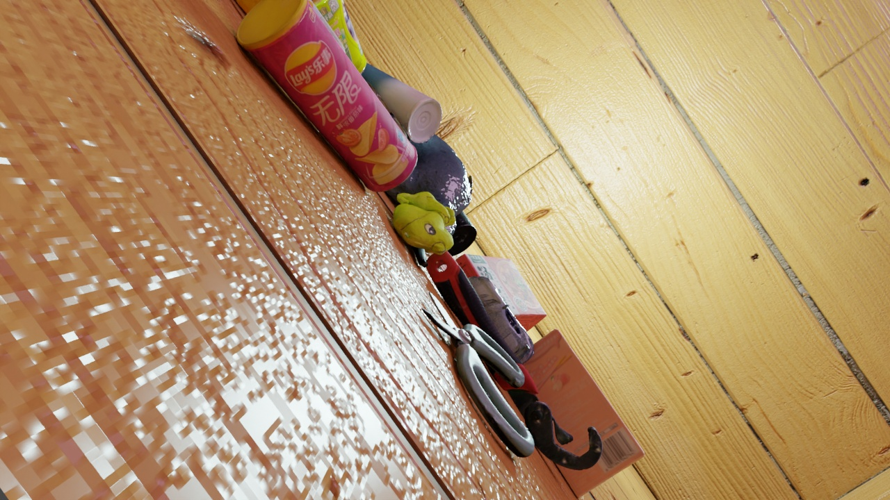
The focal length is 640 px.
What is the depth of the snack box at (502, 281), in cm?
86.6
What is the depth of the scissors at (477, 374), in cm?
55.6
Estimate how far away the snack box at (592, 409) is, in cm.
68.2
